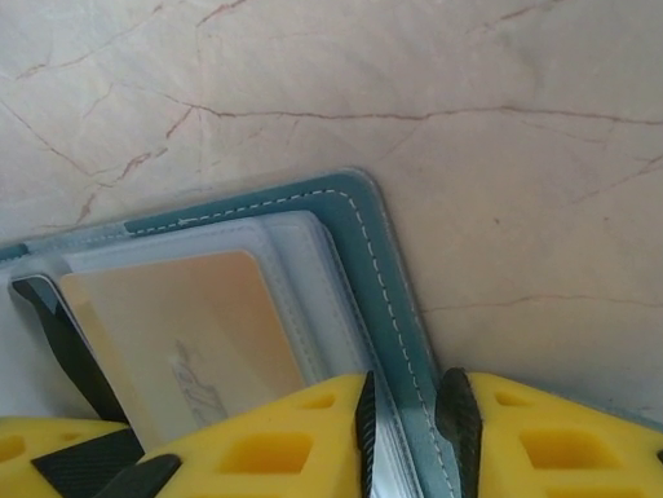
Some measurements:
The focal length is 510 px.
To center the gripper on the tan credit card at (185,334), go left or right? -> Left
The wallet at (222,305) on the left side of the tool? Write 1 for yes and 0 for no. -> 1
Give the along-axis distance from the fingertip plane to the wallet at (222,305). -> ~1.3cm
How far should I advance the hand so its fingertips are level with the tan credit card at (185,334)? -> ~1.5cm
